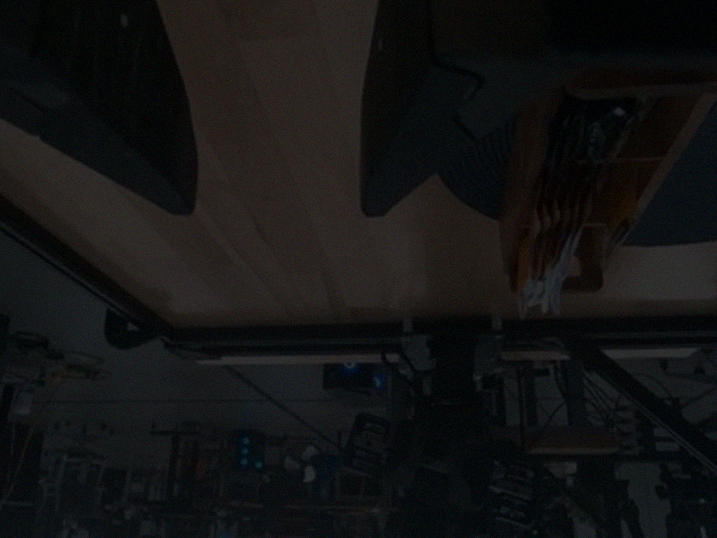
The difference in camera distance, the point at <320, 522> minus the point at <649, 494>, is 2.59 m.
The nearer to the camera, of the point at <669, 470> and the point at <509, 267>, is the point at <509, 267>.
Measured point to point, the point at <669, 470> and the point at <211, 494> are 3.79 m apart.
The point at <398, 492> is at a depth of 0.59 m.
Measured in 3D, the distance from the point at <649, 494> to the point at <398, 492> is 1.92 m.
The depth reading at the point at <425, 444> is 0.56 m.
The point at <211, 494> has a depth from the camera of 4.82 m.
